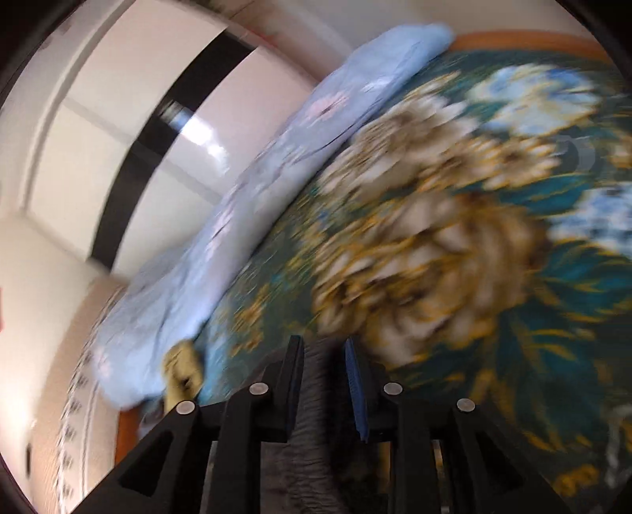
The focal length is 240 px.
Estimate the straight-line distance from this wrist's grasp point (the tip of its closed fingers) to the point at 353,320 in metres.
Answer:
0.106

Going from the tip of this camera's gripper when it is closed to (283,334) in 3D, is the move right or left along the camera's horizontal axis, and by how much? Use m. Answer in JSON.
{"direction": "left", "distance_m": 0.048}

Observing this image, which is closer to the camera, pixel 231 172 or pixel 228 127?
pixel 228 127

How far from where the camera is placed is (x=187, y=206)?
1488 mm

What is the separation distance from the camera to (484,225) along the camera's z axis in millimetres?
167

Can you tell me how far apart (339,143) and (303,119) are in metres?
0.199

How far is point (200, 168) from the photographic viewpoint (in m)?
1.379

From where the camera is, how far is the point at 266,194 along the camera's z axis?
0.482m

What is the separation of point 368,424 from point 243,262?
0.501 meters

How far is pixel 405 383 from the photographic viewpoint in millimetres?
162

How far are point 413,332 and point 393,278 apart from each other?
2.28 inches

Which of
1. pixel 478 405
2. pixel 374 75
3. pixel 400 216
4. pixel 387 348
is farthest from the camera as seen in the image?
pixel 374 75

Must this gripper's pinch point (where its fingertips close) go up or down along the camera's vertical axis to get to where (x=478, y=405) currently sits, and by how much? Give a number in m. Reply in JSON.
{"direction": "down", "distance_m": 0.043}

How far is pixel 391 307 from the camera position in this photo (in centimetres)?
20.5

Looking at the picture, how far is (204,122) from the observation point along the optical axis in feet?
3.952

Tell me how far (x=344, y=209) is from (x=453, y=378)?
268 mm

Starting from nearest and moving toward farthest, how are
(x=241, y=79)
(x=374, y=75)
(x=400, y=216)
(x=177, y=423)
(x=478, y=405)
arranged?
(x=177, y=423) < (x=478, y=405) < (x=400, y=216) < (x=374, y=75) < (x=241, y=79)

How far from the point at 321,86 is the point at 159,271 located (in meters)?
1.131

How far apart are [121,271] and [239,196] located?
1.687 m

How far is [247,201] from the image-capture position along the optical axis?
537 mm

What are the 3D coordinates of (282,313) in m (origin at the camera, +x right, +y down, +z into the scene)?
(-0.052, 0.048, 0.331)

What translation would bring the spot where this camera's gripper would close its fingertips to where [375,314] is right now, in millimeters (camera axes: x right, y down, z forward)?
(49, -4, 86)

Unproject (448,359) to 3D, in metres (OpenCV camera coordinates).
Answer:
(0.089, 0.057, 0.146)

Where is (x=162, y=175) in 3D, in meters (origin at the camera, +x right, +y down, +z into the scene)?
(-1.082, -0.708, 1.299)

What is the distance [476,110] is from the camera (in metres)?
0.218

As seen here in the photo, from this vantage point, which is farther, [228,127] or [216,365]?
[228,127]

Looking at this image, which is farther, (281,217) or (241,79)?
(241,79)
